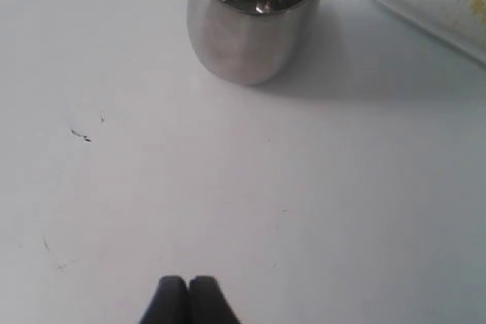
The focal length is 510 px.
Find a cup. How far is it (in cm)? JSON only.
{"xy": [253, 3], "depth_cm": 32.5}
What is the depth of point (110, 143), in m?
0.313
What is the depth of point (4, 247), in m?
0.287
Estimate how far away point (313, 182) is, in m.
0.306
